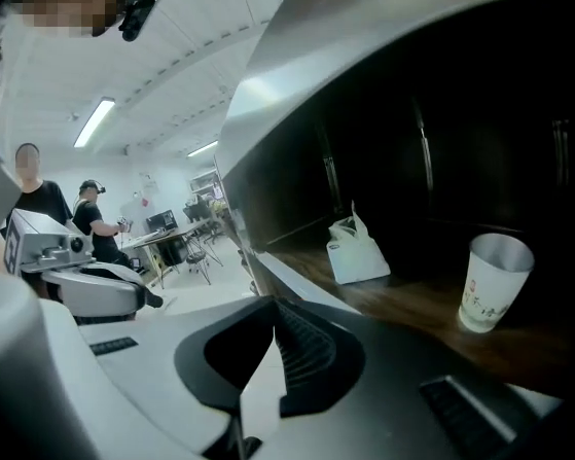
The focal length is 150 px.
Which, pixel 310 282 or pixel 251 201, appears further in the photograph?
pixel 251 201

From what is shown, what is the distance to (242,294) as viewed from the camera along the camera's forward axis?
1.500 meters

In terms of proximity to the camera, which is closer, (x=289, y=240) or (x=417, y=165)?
(x=417, y=165)

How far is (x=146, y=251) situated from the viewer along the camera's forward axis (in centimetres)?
209.0

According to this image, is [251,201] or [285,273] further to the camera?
[251,201]

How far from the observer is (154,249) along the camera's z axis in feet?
7.293

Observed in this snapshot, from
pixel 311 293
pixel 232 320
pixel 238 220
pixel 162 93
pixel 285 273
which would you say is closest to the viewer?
pixel 232 320

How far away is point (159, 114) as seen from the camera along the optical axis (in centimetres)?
186.9

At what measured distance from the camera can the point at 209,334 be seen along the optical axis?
5.9 cm

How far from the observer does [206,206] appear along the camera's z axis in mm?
3222

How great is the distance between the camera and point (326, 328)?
0.069 meters

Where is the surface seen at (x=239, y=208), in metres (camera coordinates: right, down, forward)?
(-0.141, -0.062, 0.435)

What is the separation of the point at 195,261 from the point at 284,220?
2194 millimetres

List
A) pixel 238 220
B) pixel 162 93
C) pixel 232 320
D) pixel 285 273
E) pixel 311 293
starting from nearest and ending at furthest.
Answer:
pixel 232 320 → pixel 311 293 → pixel 285 273 → pixel 238 220 → pixel 162 93

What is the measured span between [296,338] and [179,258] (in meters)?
3.287

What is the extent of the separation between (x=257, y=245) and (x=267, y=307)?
15.41 inches

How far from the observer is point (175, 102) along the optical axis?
1.748 metres

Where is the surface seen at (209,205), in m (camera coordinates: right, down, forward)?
(-1.817, -0.558, 3.315)

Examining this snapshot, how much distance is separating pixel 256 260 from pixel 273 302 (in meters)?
0.393

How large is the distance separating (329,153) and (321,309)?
0.580 m

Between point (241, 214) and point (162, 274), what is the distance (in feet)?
9.253

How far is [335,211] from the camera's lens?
60.6cm

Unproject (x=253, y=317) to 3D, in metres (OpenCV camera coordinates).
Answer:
(-0.019, 0.051, 0.084)
